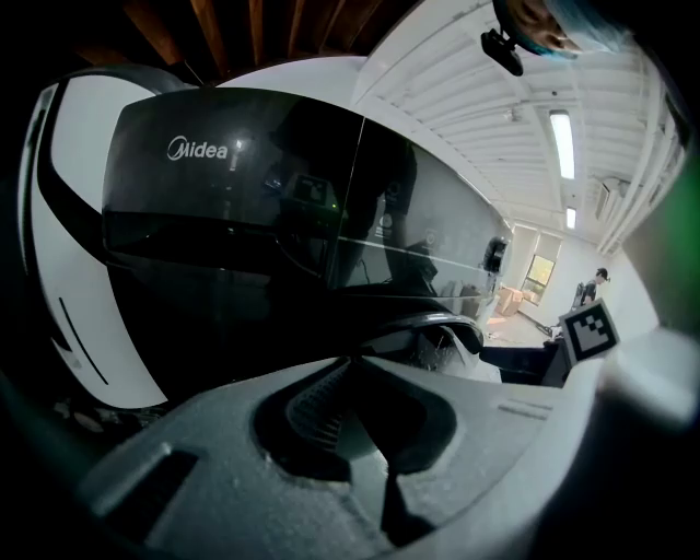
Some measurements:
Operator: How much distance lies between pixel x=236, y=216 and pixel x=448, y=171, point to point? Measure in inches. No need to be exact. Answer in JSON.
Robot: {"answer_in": 7}
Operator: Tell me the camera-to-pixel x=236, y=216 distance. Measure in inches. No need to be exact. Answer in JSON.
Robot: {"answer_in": 4}
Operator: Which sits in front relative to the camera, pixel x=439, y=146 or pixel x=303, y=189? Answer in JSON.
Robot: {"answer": "pixel x=303, y=189"}
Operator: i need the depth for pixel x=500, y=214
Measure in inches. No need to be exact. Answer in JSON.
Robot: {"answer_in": 8}
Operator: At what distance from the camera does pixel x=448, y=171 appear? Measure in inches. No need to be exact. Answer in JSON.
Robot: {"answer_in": 5}
